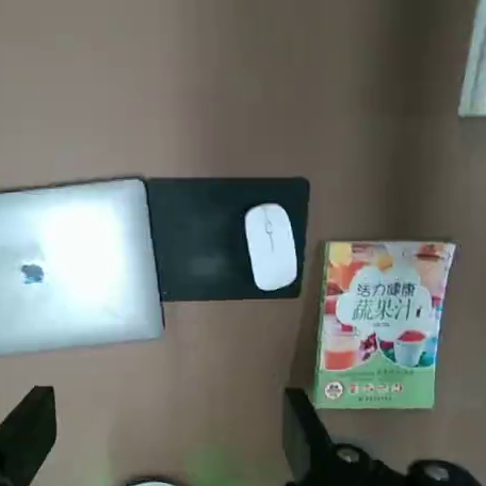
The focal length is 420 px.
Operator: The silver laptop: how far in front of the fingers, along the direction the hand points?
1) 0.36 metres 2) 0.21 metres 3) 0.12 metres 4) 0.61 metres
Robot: 1
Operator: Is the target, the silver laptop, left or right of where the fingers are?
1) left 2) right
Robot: 1
